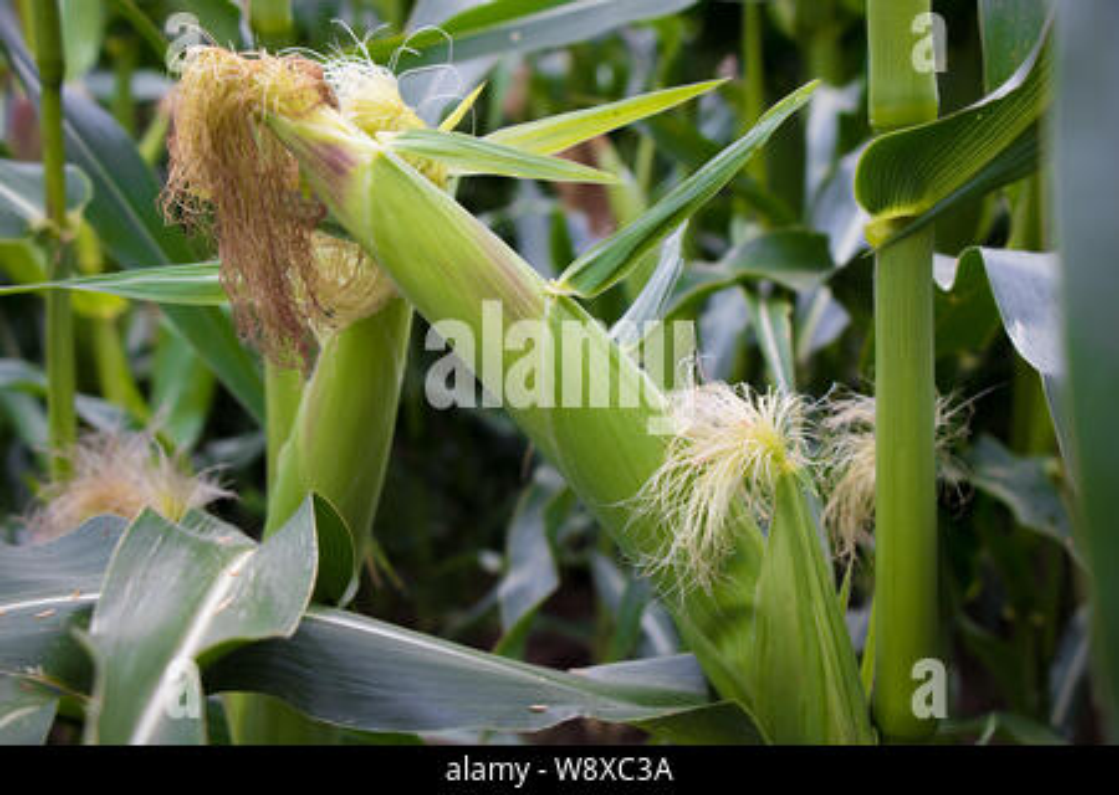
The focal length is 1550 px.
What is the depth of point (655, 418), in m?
0.514
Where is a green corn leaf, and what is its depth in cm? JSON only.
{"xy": [441, 681], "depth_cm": 52.9}
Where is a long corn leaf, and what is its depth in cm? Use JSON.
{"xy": [672, 207], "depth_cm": 50.0}
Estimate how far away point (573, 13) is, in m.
0.692
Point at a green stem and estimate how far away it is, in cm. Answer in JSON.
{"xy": [906, 480], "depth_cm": 51.2}
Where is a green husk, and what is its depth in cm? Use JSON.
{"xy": [555, 428], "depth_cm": 51.3}
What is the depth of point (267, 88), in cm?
51.3
